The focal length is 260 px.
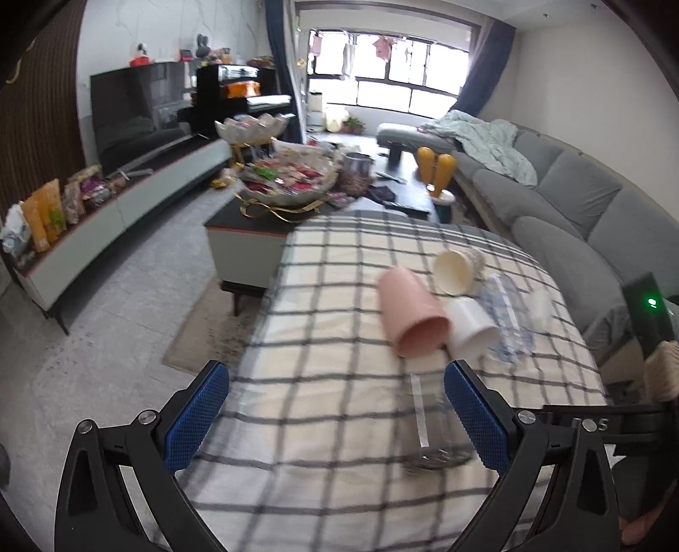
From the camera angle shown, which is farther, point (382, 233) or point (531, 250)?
point (531, 250)

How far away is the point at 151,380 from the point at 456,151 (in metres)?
2.626

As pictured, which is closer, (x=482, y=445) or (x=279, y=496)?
(x=482, y=445)

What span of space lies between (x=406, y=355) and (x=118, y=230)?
1.504m

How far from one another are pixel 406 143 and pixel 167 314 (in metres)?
2.347

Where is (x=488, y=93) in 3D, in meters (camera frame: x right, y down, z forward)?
(1.891, -2.425, 2.134)

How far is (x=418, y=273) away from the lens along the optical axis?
1.407 feet

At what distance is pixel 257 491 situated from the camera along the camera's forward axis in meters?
0.171

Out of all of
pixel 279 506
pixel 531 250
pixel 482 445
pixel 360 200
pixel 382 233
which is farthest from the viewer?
pixel 531 250

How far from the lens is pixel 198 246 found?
1269 millimetres

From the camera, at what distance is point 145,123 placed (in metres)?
1.203

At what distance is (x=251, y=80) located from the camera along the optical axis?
2.112 m

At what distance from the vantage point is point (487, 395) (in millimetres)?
76

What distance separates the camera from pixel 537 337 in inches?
13.22

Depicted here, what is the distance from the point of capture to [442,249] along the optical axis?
48.8cm

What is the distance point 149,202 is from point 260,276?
3.670ft

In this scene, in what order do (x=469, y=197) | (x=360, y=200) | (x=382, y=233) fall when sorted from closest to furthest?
1. (x=382, y=233)
2. (x=360, y=200)
3. (x=469, y=197)

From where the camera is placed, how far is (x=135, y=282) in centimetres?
103.5

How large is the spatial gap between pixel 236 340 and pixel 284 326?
2.048 ft

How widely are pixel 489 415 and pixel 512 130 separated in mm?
2981

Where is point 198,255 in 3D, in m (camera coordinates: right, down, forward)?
(-0.715, -0.172, 1.217)

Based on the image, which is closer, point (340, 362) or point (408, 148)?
point (340, 362)

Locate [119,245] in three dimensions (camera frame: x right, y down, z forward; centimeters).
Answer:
(-119.6, -23.6, 105.5)
